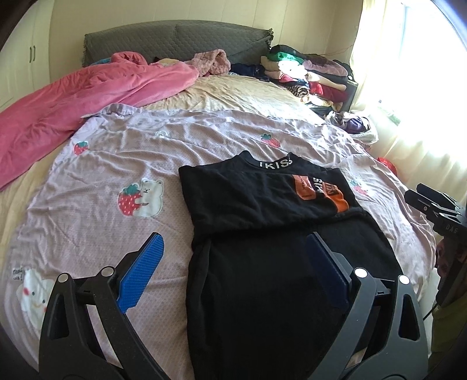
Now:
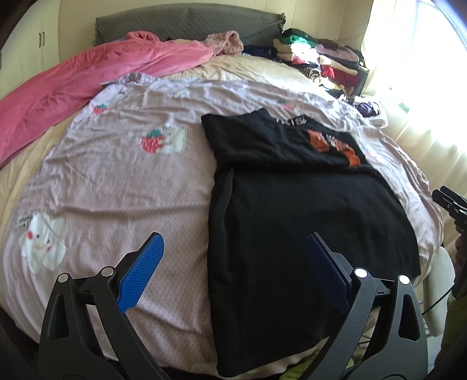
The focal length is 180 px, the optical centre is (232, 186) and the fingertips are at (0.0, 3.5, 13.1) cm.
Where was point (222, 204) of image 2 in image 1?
[198, 284]
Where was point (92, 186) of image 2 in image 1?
[75, 249]
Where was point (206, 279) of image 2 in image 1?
[187, 349]
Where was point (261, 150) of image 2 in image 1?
[241, 214]
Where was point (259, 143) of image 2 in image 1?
[239, 205]
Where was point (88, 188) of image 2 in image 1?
[71, 251]
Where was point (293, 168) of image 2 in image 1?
[275, 229]
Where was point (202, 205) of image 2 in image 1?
[179, 280]
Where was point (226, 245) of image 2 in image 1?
[203, 324]
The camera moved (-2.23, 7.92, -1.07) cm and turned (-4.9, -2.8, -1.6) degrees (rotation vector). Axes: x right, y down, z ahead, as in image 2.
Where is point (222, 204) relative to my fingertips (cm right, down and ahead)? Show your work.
Same point in image 1: (198, 284)
Lens distortion: too large to triangulate
Estimated depth ≈ 21.2 cm
Right of the camera = (x - centre x) × depth / focal length = (222 - 232) × 21.2 / 180 = -1.2 cm
Down from the camera = (y - centre y) × depth / focal length = (204 - 186) × 21.2 / 180 = 2.1 cm
Offset = (right, down, depth) - fingertips = (-1.2, 2.1, 21.2) - (0.0, 3.5, 13.1) = (-1.2, -1.4, 8.1) cm
Would closing now pinch that exact spot? no
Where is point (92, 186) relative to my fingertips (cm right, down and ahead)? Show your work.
Same point in image 1: (75, 249)
Lens distortion: too large to triangulate
Estimated depth ≈ 22.3 cm
Right of the camera ≈ -22.5 cm
Down from the camera ≈ 0.1 cm
Offset = (right, down, depth) - fingertips = (-22.5, 0.1, 22.3) - (0.0, 3.5, 13.1) = (-22.5, -3.4, 9.2) cm
Would closing now pinch that exact spot? no
